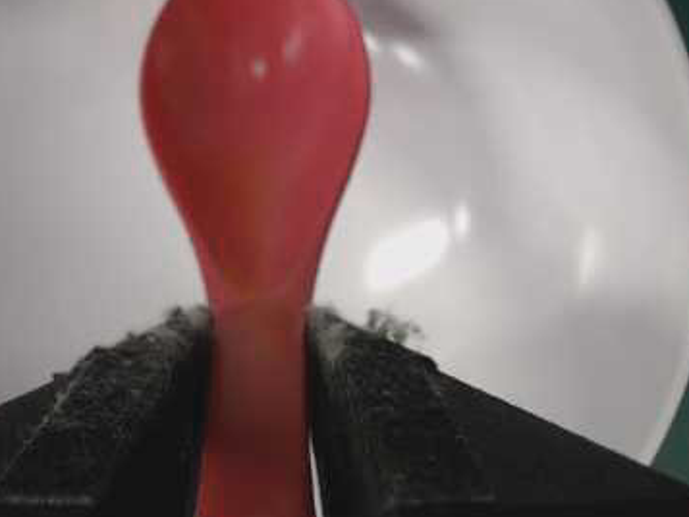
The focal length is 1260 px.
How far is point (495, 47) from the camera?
218 mm

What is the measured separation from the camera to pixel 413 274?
0.235 meters

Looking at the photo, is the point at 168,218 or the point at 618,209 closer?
the point at 618,209

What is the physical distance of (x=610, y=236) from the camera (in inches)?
8.05

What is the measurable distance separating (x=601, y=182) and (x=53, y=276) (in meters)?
0.103

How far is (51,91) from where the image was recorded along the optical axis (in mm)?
232

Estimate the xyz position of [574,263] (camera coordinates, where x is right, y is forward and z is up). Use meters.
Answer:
(0.038, 0.212, -0.001)

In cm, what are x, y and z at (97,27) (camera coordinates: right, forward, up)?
(-4.5, 23.0, 4.2)

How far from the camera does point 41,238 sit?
0.235 meters

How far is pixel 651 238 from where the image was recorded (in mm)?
197

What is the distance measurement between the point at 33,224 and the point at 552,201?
0.096m

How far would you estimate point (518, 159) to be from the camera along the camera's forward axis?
22.1 centimetres

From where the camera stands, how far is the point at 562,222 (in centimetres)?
21.4

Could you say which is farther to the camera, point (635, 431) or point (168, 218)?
point (168, 218)

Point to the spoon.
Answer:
[257,124]

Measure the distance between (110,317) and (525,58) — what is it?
0.092 meters

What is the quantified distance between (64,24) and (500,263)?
90 millimetres
